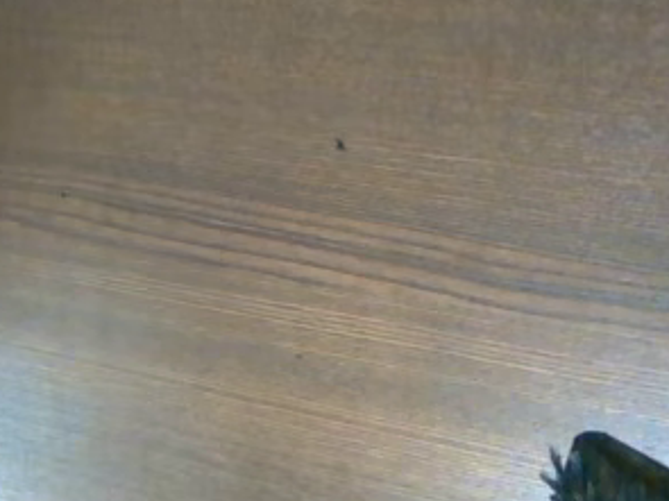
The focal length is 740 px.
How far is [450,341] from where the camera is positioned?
380 mm

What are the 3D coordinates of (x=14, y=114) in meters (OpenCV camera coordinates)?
(-0.184, -0.078, 0.397)

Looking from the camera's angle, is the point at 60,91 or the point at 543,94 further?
the point at 60,91

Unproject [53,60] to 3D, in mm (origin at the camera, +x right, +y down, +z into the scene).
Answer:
(-158, -107, 390)

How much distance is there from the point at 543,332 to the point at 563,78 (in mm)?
120

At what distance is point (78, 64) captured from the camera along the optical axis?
0.39m

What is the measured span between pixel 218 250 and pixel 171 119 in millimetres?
75

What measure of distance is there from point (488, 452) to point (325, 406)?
8.1 cm

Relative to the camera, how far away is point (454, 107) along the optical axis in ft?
1.21

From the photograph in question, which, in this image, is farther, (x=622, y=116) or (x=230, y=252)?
(x=230, y=252)

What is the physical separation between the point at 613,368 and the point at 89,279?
0.884ft

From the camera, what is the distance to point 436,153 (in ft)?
1.22

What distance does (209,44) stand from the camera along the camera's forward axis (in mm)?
379

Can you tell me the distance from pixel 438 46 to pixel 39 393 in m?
0.29

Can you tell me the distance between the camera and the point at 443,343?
1.249ft

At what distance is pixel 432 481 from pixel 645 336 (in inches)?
4.82

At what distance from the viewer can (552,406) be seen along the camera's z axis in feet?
1.24

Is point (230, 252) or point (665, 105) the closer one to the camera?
point (665, 105)

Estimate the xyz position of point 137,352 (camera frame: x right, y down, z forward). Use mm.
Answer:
(-110, 57, 402)

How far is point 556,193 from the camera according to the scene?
0.37 metres

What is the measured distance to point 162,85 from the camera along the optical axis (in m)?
0.38
